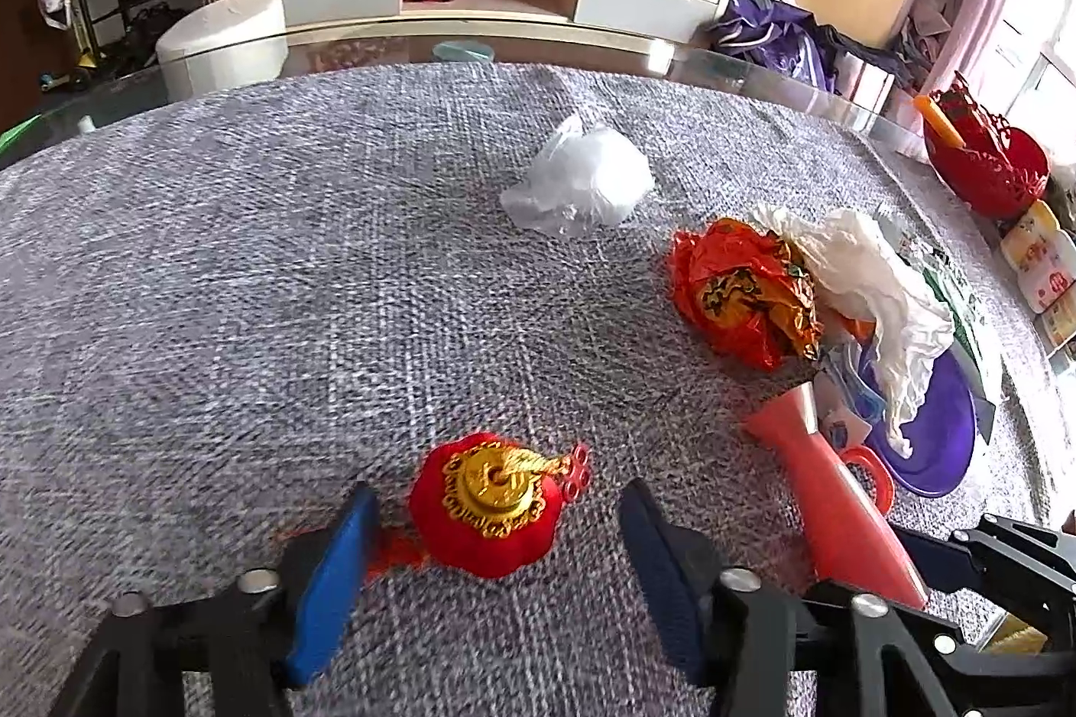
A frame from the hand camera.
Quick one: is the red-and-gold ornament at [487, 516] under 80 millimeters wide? yes
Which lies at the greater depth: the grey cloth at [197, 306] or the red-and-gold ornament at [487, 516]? the grey cloth
